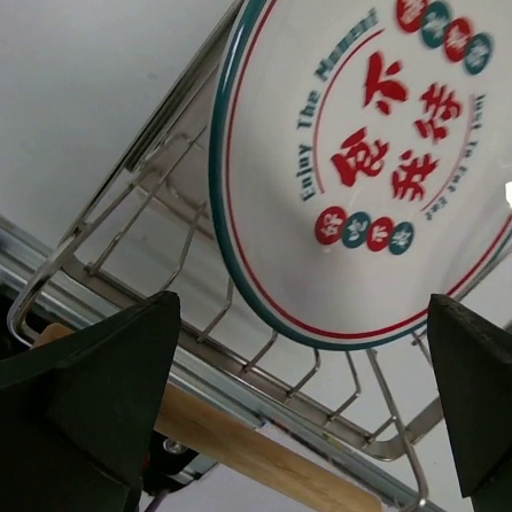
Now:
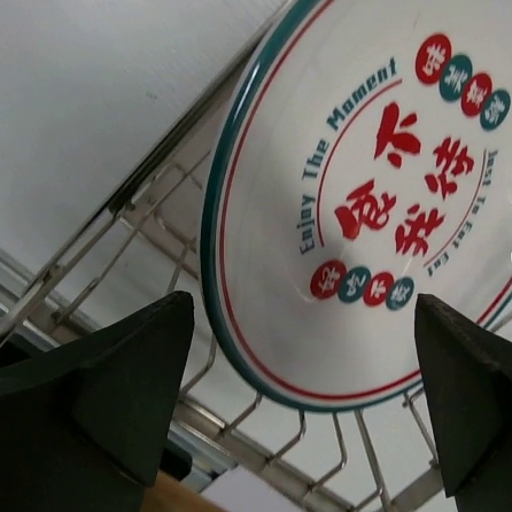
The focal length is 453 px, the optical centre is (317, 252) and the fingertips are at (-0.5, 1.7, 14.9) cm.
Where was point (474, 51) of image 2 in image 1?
out of view
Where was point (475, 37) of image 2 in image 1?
out of view
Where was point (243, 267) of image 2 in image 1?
[251, 216]
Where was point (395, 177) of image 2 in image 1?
[386, 124]
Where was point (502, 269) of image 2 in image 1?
[499, 209]
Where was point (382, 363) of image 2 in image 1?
[390, 304]
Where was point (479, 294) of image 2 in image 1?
[479, 233]
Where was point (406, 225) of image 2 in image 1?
[401, 171]
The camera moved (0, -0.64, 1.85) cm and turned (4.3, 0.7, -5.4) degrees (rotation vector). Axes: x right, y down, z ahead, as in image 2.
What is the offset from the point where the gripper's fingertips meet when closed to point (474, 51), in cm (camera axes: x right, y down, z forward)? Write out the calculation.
In image 1: out of view, so can't triangulate
Depth by eye: about 17.3 cm
Right of the camera: about 6.1 cm
Down from the camera: about -7.8 cm
From the fingertips = (right, down, depth) - fingertips = (6.1, -7.8, 17.3) - (-0.5, 1.7, 14.9) = (6.6, -9.5, 2.4) cm
Between the fingers? no
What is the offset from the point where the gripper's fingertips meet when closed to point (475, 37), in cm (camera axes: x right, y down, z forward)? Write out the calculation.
In image 1: out of view, so can't triangulate
Depth by eye: about 16.9 cm
Right of the camera = (x - centre x) * depth / focal length = (475 - 317) * 16.9 / 453 = 5.9 cm
Down from the camera = (y - centre y) * depth / focal length = (37 - 252) * 16.9 / 453 = -8.0 cm
From the fingertips = (right, down, depth) - fingertips = (5.9, -8.0, 16.9) - (-0.5, 1.7, 14.9) = (6.4, -9.7, 2.0) cm
Between the fingers? no
